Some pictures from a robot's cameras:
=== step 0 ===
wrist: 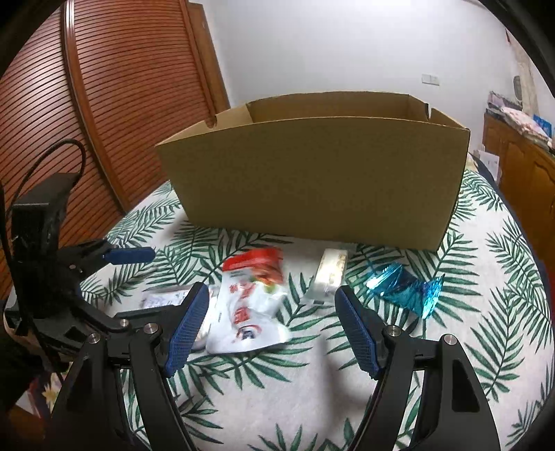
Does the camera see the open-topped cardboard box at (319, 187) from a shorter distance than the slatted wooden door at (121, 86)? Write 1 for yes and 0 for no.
1
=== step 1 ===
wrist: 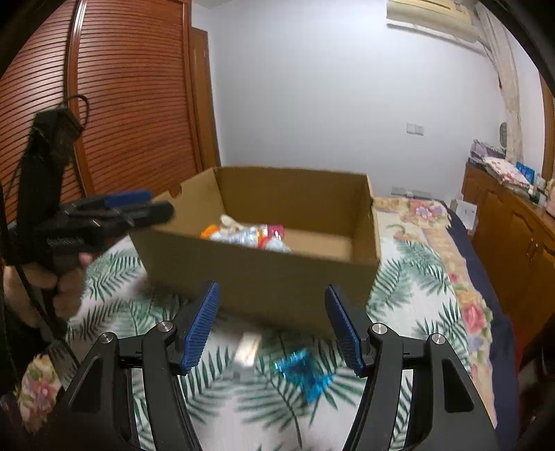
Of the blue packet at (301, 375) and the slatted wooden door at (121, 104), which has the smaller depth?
The blue packet.
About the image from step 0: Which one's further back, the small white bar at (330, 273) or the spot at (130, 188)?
The spot at (130, 188).
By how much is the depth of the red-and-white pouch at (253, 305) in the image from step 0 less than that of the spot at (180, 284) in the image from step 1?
107mm.
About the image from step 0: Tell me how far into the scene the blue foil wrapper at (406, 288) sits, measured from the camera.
134mm.
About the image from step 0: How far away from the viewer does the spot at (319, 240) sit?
217mm.
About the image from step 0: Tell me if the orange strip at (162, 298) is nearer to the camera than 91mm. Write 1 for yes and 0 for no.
0
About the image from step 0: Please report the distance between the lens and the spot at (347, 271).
180mm.
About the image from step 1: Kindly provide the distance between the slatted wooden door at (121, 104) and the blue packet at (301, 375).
1061mm.
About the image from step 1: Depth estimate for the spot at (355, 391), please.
157mm.
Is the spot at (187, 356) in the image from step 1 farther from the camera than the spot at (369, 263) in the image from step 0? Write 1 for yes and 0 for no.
0
